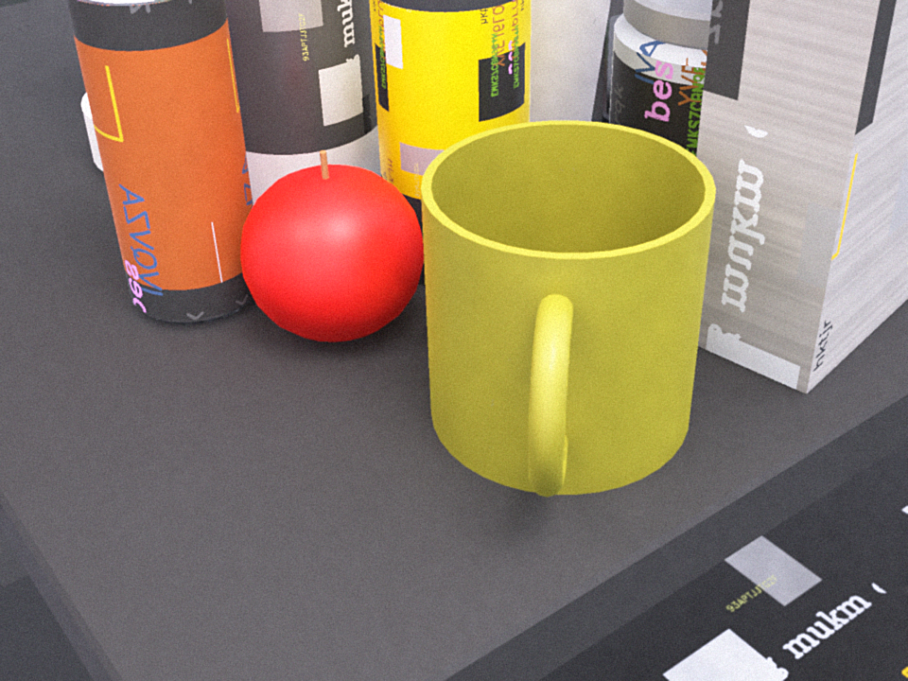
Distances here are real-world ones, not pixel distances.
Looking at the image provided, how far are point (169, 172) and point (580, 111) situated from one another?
211mm

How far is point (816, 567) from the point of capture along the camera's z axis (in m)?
1.268

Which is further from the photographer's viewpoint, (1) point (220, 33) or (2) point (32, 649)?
(2) point (32, 649)

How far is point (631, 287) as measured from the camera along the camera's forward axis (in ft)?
1.106

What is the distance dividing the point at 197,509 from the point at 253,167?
0.176 metres

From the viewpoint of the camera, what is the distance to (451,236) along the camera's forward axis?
1.131ft

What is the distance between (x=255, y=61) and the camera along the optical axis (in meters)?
0.471

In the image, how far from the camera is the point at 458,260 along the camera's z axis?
34.7 cm

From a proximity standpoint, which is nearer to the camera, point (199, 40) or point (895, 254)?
point (199, 40)

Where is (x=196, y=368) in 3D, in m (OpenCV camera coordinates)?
(-0.096, 0.010, 0.440)

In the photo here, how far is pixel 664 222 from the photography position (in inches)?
15.71

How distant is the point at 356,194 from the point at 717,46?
0.436 feet

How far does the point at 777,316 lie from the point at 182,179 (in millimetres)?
215

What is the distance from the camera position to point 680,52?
0.475 m

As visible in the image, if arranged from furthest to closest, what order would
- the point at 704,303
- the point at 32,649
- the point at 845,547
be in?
the point at 845,547
the point at 32,649
the point at 704,303

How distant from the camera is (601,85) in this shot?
0.643m

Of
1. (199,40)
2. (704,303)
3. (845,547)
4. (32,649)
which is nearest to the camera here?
(199,40)

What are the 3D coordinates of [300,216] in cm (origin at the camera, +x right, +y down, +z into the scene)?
(-5.4, -4.3, 41.4)

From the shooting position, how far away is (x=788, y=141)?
0.377 metres

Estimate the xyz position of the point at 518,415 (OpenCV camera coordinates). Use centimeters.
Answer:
(2.0, 2.3, 36.5)

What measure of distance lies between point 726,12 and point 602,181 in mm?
70

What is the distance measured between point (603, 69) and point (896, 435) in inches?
12.02

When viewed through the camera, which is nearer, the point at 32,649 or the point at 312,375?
the point at 312,375
